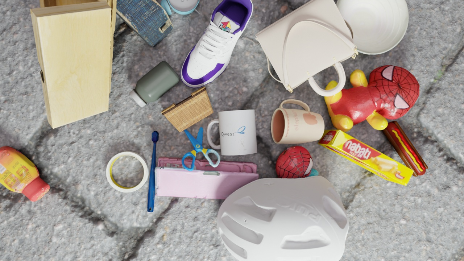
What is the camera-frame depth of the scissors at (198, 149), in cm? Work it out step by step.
Edges: (187, 130), (187, 170)
Actual size across the line of sight ≈ 9.0 cm
Size in pixels = 170 - 130 = 40 px
Focal length ≈ 330 px
Depth = focal length · actual size / size in pixels = 330 · 9.0 / 40 = 74.2 cm
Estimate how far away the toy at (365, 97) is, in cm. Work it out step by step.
Edges: (325, 102), (419, 88)
Actual size across the line of sight ≈ 22.1 cm
Size in pixels = √((419 - 325)² + (102 - 88)²) = 95 px
Depth = focal length · actual size / size in pixels = 330 · 22.1 / 95 = 76.8 cm
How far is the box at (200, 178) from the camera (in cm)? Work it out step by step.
Edges: (154, 171), (258, 178)
Actual size across the line of sight ≈ 23.5 cm
Size in pixels = √((258 - 154)² + (178 - 171)²) = 104 px
Depth = focal length · actual size / size in pixels = 330 · 23.5 / 104 = 74.6 cm
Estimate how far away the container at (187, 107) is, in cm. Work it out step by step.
Edges: (161, 114), (206, 87)
Actual size across the line of sight ≈ 11.7 cm
Size in pixels = √((206 - 161)² + (114 - 87)²) = 52 px
Depth = focal length · actual size / size in pixels = 330 · 11.7 / 52 = 74.2 cm
